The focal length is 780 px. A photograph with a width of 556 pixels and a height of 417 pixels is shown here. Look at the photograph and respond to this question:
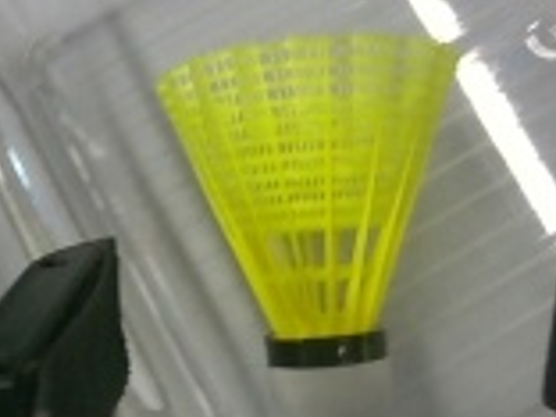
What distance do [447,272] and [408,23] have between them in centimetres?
6.8

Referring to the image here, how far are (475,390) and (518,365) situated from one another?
0.01 metres

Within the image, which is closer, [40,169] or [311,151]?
[311,151]

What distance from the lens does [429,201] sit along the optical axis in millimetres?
195

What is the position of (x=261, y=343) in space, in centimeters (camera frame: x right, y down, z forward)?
(-0.4, 3.3, 18.7)

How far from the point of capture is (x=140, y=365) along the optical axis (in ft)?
0.62

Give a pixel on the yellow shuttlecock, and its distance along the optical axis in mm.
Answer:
(315,219), 150 mm

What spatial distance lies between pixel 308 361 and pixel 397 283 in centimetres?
4.4

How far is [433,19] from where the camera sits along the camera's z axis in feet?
0.69

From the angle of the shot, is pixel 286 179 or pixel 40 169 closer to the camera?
pixel 286 179

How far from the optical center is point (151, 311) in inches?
7.59

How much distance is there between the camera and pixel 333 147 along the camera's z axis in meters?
0.15

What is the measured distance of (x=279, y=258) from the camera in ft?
0.50

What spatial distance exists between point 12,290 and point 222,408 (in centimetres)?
10.5

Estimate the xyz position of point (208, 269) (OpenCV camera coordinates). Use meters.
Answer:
(-0.018, 0.016, 0.195)

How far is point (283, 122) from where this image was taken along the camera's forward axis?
0.15 m

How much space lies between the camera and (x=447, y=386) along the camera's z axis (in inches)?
7.12
